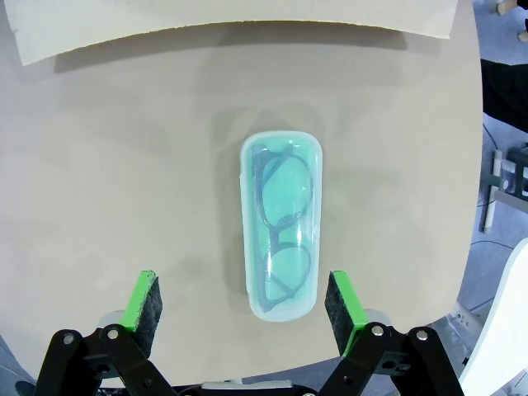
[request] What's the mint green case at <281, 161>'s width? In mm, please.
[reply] 64 mm
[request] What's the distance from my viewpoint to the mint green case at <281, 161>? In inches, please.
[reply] 8.4 in
